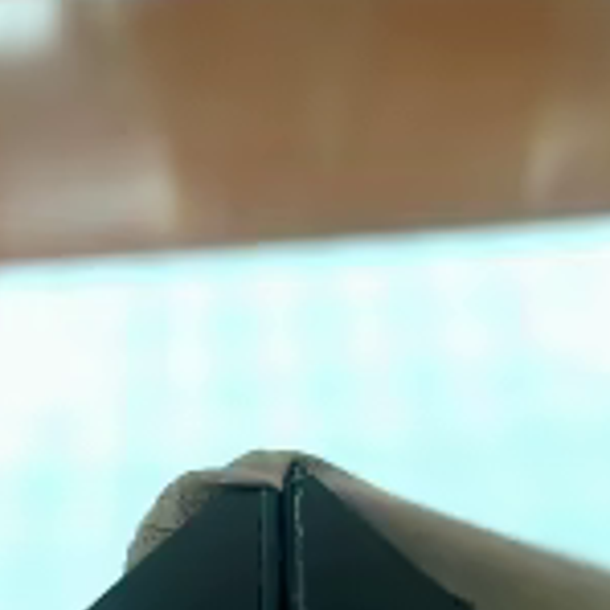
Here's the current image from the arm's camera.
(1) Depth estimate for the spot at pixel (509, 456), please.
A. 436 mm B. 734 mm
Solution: B
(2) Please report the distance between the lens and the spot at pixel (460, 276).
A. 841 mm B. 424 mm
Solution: A
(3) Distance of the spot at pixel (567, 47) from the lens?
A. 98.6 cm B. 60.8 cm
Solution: A
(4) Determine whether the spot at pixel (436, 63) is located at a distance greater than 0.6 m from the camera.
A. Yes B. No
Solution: A
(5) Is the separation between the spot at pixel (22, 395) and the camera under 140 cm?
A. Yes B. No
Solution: A
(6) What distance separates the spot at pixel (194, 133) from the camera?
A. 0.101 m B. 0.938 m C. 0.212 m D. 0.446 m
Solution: B
